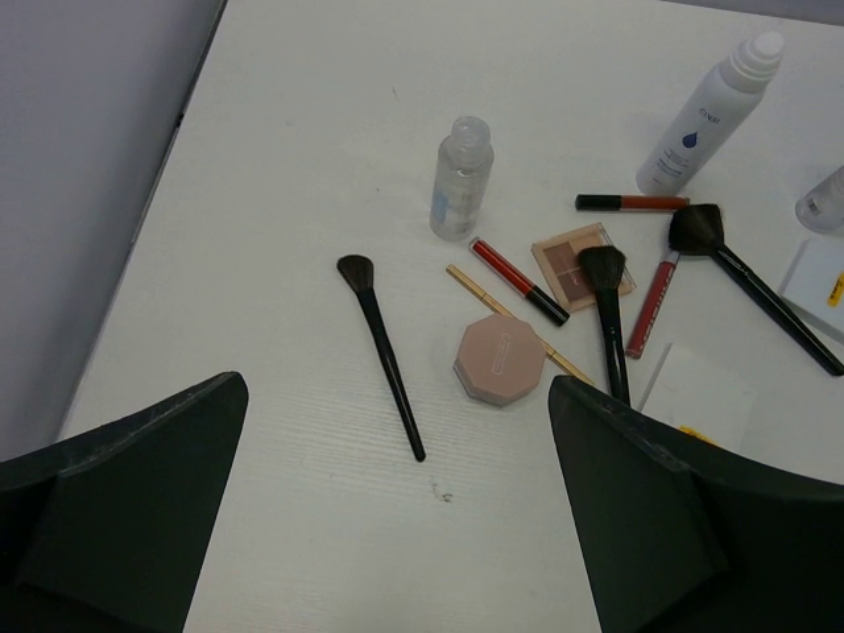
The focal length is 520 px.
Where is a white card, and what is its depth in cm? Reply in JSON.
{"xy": [699, 396], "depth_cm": 40.2}
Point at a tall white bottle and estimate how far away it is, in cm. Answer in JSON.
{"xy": [706, 116], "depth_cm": 37.9}
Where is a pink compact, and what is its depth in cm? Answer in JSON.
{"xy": [500, 359], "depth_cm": 38.0}
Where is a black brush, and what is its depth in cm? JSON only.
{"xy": [383, 356], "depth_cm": 39.8}
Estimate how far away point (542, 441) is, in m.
0.39
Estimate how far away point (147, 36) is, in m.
0.47
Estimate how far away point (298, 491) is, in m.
0.37
